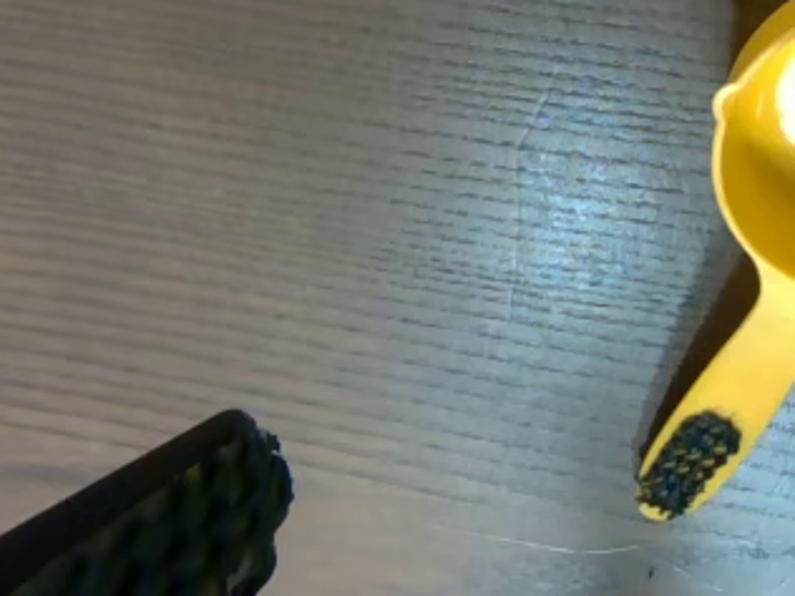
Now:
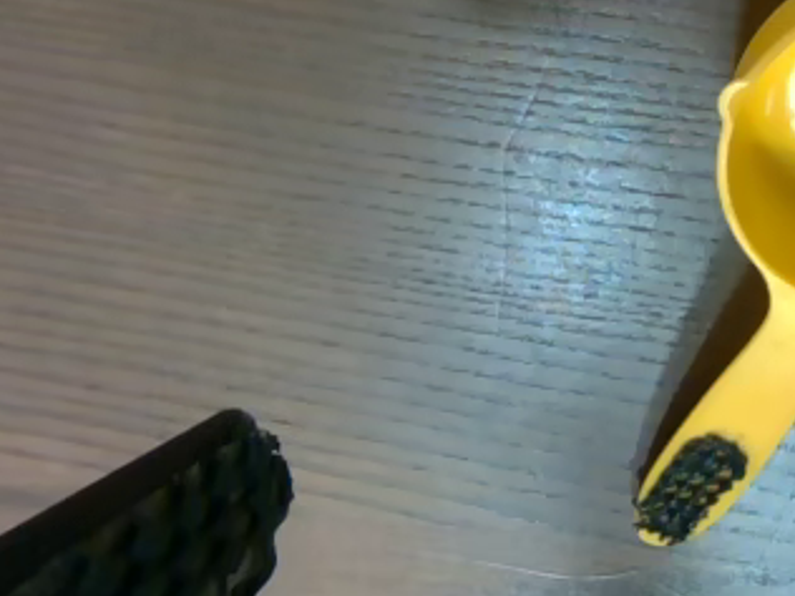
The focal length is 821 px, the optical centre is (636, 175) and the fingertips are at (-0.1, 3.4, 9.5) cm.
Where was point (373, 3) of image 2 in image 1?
[398, 14]
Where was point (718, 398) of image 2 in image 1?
[713, 378]
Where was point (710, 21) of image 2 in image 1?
[706, 30]
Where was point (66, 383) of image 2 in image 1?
[108, 366]
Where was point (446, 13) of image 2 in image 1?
[465, 23]
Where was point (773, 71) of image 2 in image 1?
[763, 77]
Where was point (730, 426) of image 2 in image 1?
[725, 403]
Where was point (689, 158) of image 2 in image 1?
[686, 156]
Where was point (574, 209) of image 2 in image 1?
[581, 204]
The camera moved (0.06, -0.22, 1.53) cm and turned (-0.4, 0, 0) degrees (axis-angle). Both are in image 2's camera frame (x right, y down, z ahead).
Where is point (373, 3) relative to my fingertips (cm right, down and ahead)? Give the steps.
In image 1: (398, 14)
Lens distortion: small
With the camera's turn undone = (398, 14) rotated by (0.4, 0, 0) degrees = (398, 8)
Shift in x = 398 − 373 = 25 px
Pixels from centre = 398 − 636 = -238 px
Depth = (focal length × move right − pixels from centre × move ahead) ÷ shift = (821 × 0.06 − (-238) × 1.53) ÷ 25 = (49.26 − (-364.14)) ÷ 25 = 413.4 ÷ 25 = 16.5 cm
Right of the camera = (x − centre x) × depth ÷ focal length = (373 − 636) × 16.5 ÷ 821 = -5.3 cm
Down from the camera = (y − centre y) × depth ÷ focal length = (3 − 175) × 16.5 ÷ 821 = -3.5 cm
Offset = (right, down, depth) − fingertips = (-5.3, -3.5, 16.5) − (-0.1, 3.4, 9.5) = (-5.2, -6.9, 7.0) cm
Would the fingertips close on that exact spot? no
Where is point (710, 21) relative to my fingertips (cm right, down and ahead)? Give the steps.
In image 1: (706, 30)
Lens distortion: small
With the camera's turn undone = (706, 30) rotated by (0.4, 0, 0) degrees = (706, 24)
Shift in x = 706 − 710 = -4 px, too small to triangulate
Estimated depth ≈ 15.9 cm
Right of the camera = (x − centre x) × depth ÷ focal length = (710 − 636) × 15.9 ÷ 821 = 1.4 cm
Down from the camera = (y − centre y) × depth ÷ focal length = (21 − 175) × 15.9 ÷ 821 = -3.0 cm
Offset = (right, down, depth) − fingertips = (1.4, -3.0, 15.9) − (-0.1, 3.4, 9.5) = (1.5, -6.4, 6.4) cm
Would the fingertips close on that exact spot? no
